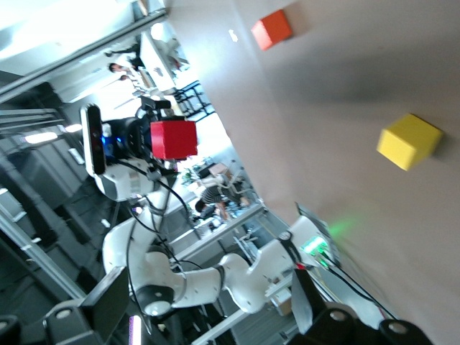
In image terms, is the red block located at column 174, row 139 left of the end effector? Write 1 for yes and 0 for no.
1
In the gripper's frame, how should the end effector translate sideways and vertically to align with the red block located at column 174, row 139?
left: 6.4 centimeters and up: 8.1 centimeters
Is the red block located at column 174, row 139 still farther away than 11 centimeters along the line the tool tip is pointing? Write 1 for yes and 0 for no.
1
